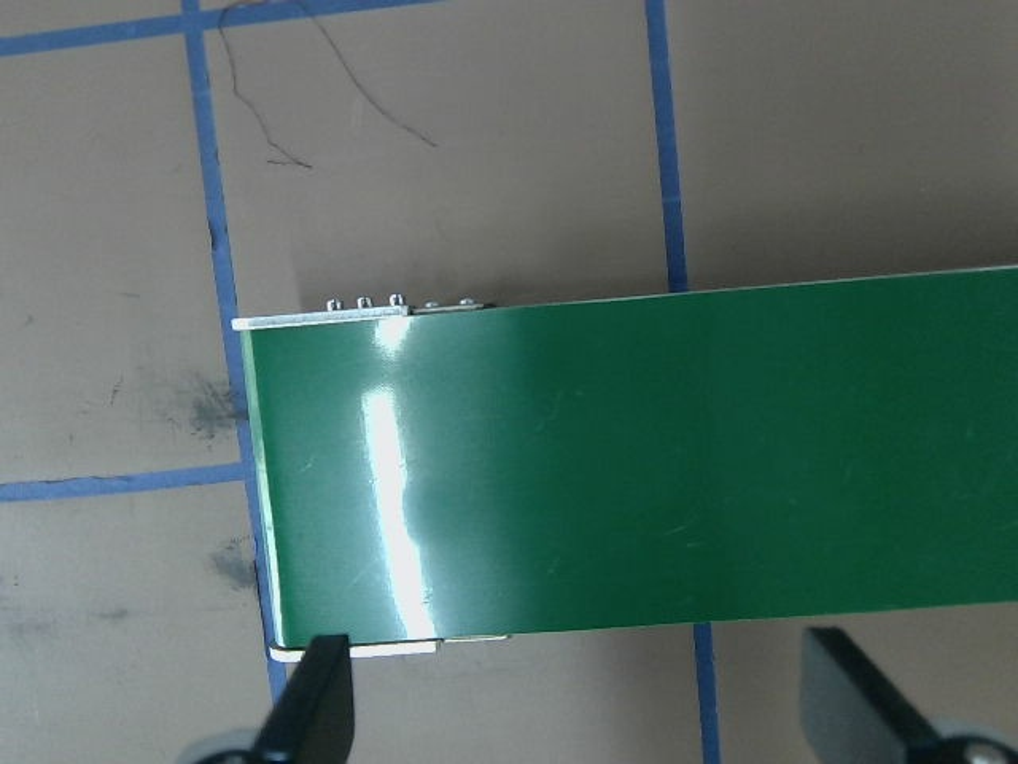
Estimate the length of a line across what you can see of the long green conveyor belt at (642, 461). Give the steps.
True span ~ 14.7 cm
Endpoints: (630, 300), (654, 622)
Span in pixels = sqrt((654 - 630)**2 + (622 - 300)**2) = 323 px
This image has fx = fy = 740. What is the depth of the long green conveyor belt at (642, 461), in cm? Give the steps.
Distance = focal length * true span / span in pixels = 740 * 14.7 / 323 = 33.7 cm
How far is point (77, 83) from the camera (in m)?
0.39
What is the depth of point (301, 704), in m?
0.12
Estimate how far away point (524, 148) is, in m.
0.39
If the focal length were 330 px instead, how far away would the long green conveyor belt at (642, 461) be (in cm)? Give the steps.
Distance = focal length * true span / span in pixels = 330 * 14.7 / 323 = 15.0 cm
